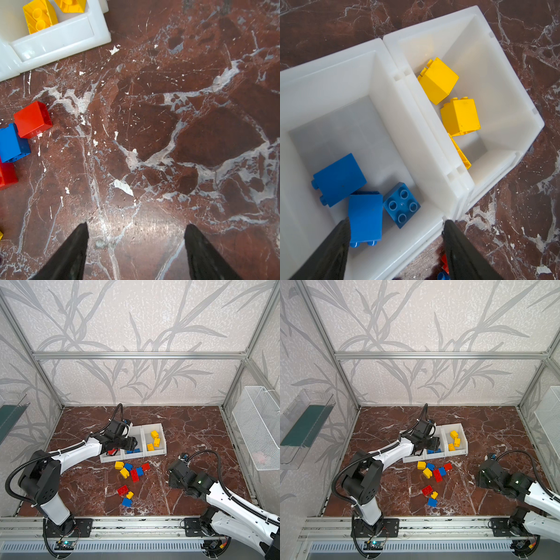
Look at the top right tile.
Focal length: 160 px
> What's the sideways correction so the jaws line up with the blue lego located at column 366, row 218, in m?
left by 0.027 m
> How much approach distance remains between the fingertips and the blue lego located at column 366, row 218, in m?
about 0.039 m
